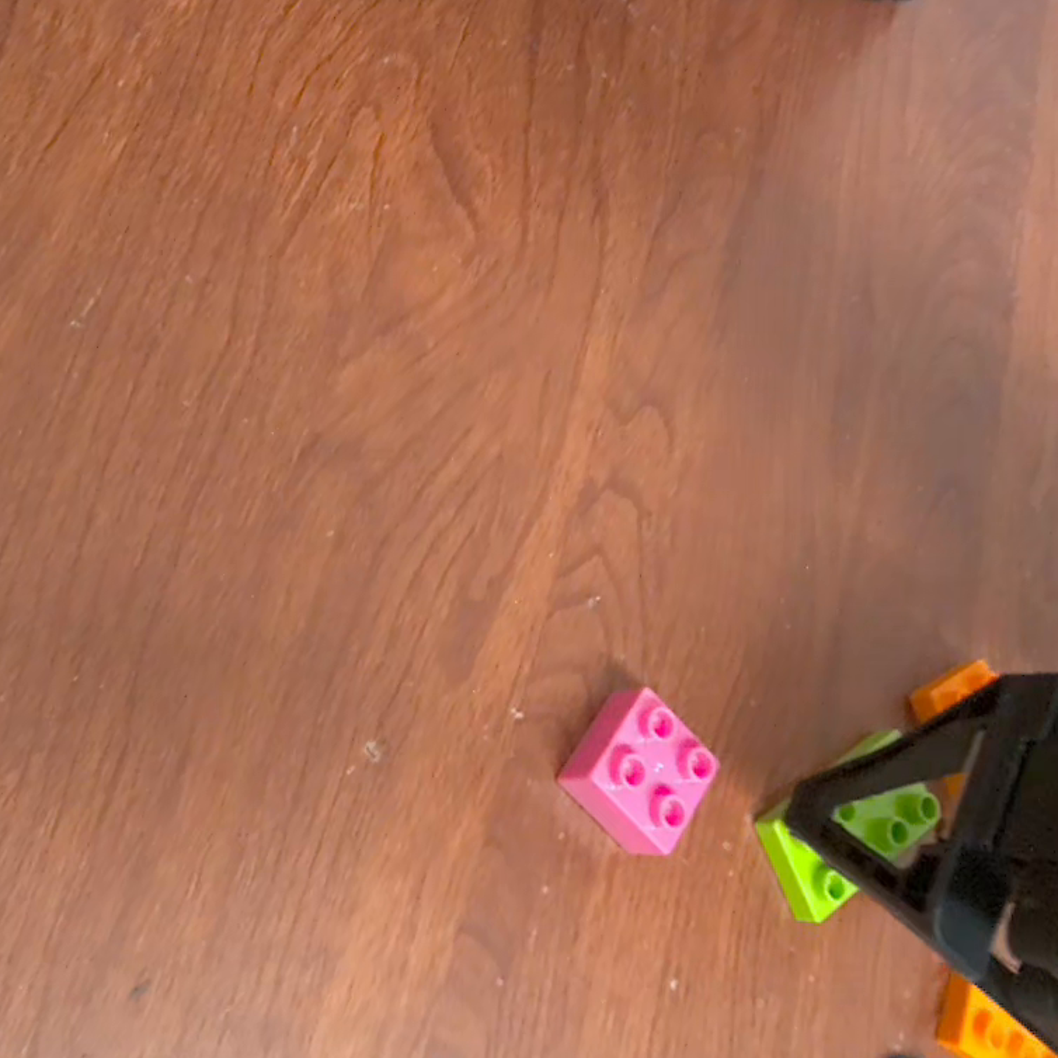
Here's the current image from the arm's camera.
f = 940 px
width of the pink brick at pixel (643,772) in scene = 3.7 centimetres
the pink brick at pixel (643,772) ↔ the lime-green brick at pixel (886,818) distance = 9.2 centimetres
